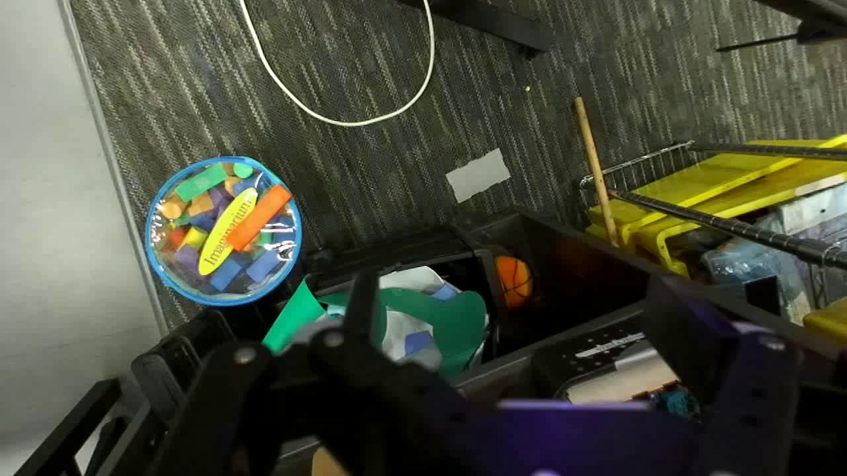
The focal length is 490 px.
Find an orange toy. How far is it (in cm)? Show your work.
Position in the image: (513, 270)
Endpoints: (510, 257), (522, 304)
Span in pixels = sqrt((522 - 510)**2 + (304 - 257)**2) = 49 px
Real span ~ 12.7 cm
Distance = focal length * real span / span in pixels = 490 * 12.7 / 49 = 127.0 cm
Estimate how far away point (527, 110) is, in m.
1.458
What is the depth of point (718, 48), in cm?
151.8
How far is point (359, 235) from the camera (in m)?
1.435
